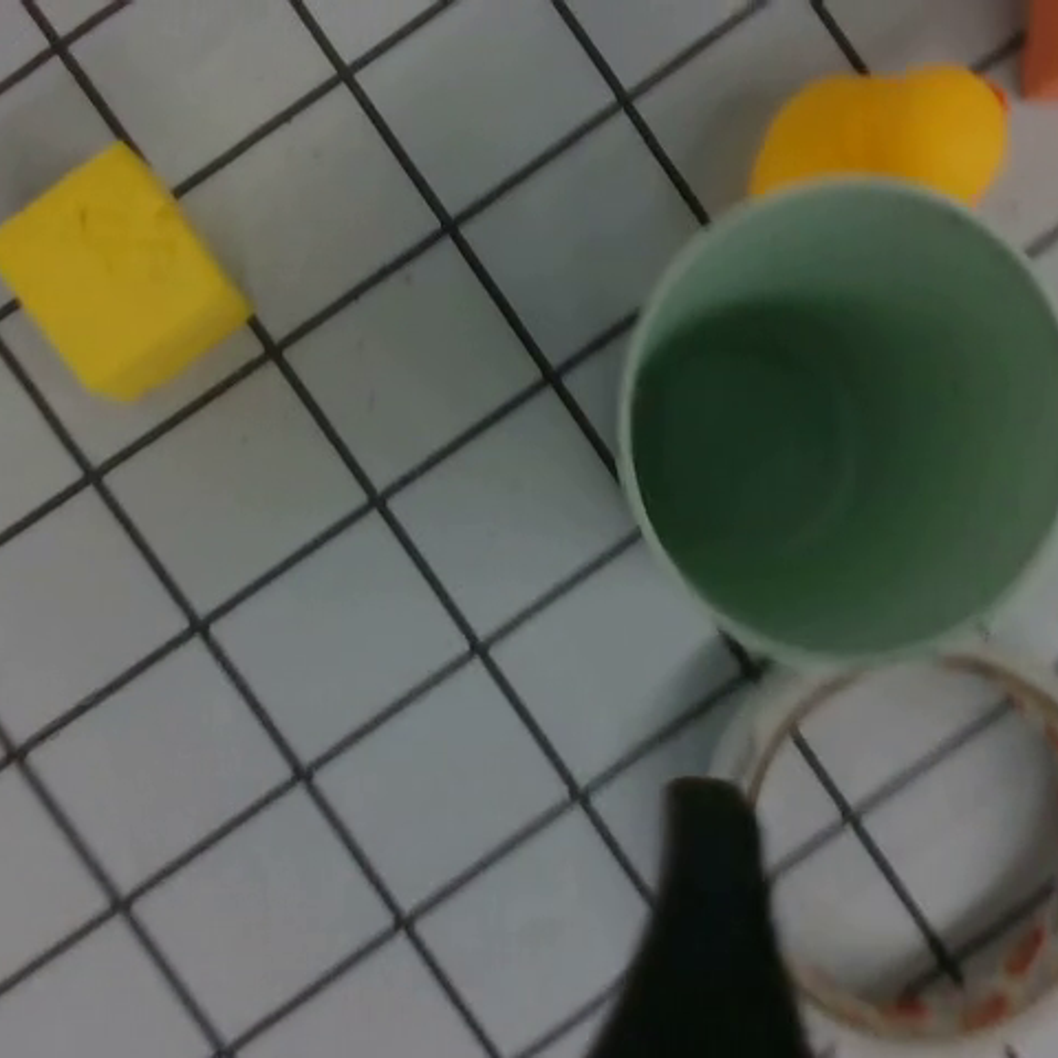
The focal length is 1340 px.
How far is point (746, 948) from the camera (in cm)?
8.4
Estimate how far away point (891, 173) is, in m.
0.28
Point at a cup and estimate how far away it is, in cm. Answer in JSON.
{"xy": [851, 422], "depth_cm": 30.3}
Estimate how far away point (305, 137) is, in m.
0.32
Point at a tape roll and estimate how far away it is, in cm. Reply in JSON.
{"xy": [940, 849], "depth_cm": 31.2}
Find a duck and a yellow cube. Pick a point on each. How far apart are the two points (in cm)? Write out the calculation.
Duck: at (880, 131), depth ≈ 27.5 cm
Yellow cube: at (117, 270), depth ≈ 28.0 cm
Gap in the image plane ≈ 15.9 cm
Depth gap = 28.0 - 27.5 = 0.5 cm
Distance = √(gap in the image plane² + depth gap²) = √(15.9² + 0.5²) = 15.9 cm
